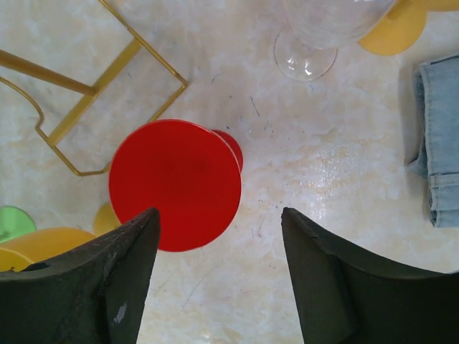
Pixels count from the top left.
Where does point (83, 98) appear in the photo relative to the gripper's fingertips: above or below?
Above.
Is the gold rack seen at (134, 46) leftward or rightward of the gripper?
Left.
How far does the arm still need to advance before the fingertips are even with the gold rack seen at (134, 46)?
200 millimetres.
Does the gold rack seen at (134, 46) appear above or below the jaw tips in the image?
Above.
